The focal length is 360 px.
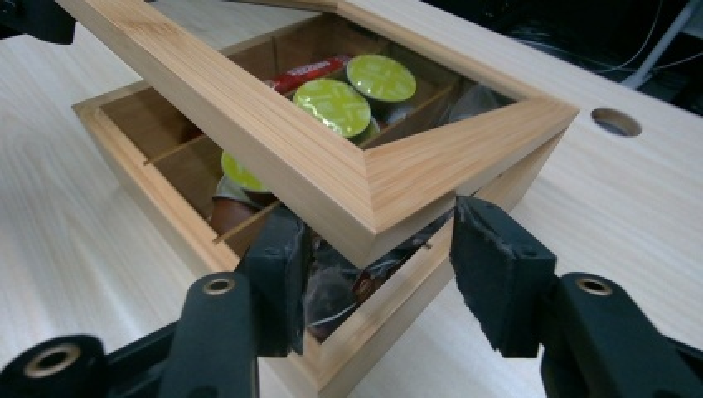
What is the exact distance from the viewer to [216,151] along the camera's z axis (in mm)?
223

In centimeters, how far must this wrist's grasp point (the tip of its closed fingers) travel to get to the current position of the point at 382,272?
8.3

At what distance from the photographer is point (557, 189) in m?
0.306

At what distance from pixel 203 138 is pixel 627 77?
208.8cm

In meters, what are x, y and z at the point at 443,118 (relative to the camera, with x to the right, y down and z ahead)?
(0.069, -0.060, 0.268)

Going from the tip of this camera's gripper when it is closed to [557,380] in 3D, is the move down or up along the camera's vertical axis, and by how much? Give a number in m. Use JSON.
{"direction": "down", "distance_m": 0.025}

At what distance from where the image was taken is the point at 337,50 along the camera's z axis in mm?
341

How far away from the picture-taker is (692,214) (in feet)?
0.979

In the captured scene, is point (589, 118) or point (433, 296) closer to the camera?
point (433, 296)

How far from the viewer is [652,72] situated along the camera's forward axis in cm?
162.0

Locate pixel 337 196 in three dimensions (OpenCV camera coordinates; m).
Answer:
(-0.003, 0.000, 0.078)

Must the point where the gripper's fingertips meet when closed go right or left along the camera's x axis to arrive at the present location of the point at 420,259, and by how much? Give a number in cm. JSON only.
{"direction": "right", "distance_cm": 2.3}

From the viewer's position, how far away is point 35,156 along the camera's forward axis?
0.965 ft

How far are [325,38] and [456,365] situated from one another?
288 mm

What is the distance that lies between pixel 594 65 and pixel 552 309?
2.126m

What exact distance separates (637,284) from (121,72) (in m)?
0.503

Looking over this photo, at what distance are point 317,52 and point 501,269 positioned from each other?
0.310 metres

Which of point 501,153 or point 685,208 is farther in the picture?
point 685,208

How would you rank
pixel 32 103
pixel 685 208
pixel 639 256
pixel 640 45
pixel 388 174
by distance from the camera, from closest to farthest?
pixel 388 174, pixel 639 256, pixel 685 208, pixel 32 103, pixel 640 45

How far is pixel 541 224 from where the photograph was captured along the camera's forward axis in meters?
0.280

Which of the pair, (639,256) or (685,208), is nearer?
(639,256)

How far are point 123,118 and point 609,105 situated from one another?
0.472m

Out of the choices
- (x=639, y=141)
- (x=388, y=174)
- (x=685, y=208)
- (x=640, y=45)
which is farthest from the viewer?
(x=640, y=45)

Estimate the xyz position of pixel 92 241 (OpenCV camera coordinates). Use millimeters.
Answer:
(-177, 29, 245)

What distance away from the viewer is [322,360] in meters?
0.125

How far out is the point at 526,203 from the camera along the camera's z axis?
0.294 metres

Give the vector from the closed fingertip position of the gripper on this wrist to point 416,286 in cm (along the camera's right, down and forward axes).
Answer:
(2.0, 3.1, 4.3)
